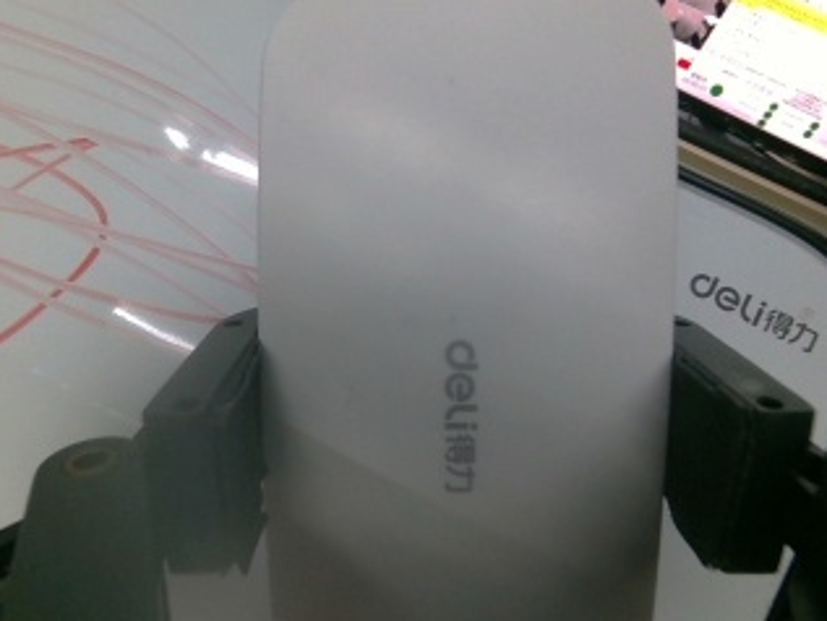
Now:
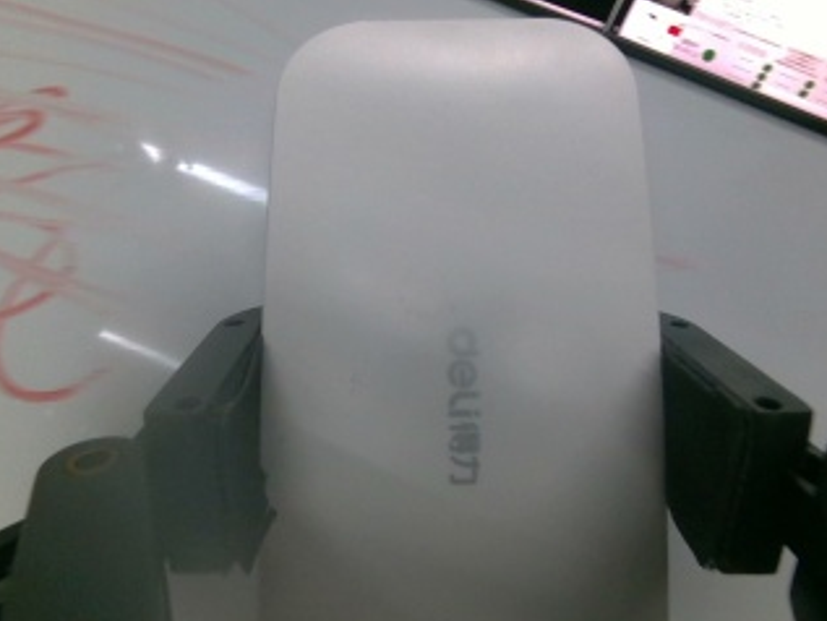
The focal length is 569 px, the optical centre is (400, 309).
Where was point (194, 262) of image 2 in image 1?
[95, 246]
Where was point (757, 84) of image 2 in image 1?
[763, 122]
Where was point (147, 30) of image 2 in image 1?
[76, 40]
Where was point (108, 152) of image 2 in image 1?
[30, 145]
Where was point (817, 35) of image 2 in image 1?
[825, 77]
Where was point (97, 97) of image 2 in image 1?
[26, 96]
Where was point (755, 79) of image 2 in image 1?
[761, 117]
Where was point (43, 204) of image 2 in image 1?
out of view
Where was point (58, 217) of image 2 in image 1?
out of view
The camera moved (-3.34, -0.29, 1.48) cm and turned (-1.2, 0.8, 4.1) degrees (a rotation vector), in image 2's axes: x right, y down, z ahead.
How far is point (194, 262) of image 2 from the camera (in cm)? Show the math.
Same point in image 1: (95, 246)
Lens distortion: small
Corrected for the turn = (95, 246) rotated by (1.2, -0.8, -4.1) degrees = (80, 256)
Shift in x = 80 - 194 = -114 px
Pixels from centre = 80 - 400 = -320 px
Depth = (focal length * move right - pixels from centre * move ahead) / shift = (569 * (-3.34) - (-320) * 1.48) / (-114) = (-1900.46 - (-473.6)) / (-114) = -1426.86 / (-114) = 12.5 cm
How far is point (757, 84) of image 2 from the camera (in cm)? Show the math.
Same point in image 1: (763, 122)
Lens distortion: small
Corrected for the turn = (763, 122) rotated by (1.2, -0.8, -4.1) degrees = (740, 85)
Shift in x = 740 - 757 = -17 px
Pixels from centre = 740 - 400 = 340 px
Depth = (focal length * move right - pixels from centre * move ahead) / shift = (569 * (-3.34) - 340 * 1.48) / (-17) = (-1900.46 - 503.2) / (-17) = -2403.66 / (-17) = 141.4 cm
